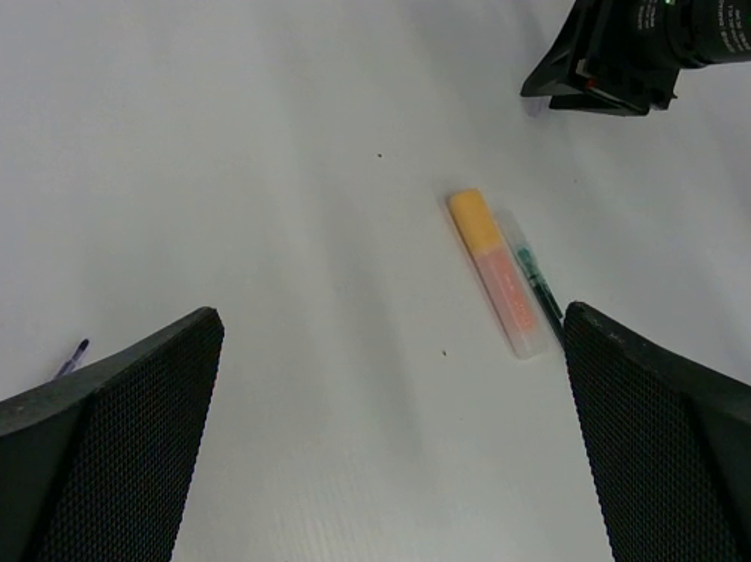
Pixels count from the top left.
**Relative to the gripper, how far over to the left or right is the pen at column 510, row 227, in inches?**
Right: 3.4 inches.

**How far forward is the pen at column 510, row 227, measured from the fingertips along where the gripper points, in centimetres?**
19.6 centimetres.

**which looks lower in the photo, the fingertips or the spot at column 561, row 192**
The fingertips.

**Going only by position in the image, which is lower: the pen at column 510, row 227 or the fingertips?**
The fingertips.

